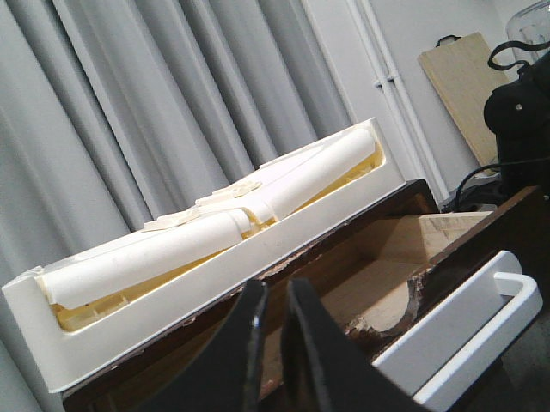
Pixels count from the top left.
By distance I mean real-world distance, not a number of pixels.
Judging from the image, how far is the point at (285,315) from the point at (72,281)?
About 216 mm.
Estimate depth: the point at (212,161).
Estimated at 896 mm.
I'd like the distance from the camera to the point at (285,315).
That's 97 mm.
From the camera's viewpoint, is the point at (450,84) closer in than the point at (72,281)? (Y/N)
N
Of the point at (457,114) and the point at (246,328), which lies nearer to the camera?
Pretty sure it's the point at (246,328).
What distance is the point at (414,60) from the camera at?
Roughly 1310 mm from the viewpoint.
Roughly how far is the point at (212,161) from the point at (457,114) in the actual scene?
Roughly 835 mm.
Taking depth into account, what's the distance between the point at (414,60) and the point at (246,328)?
Looks like 1367 mm.
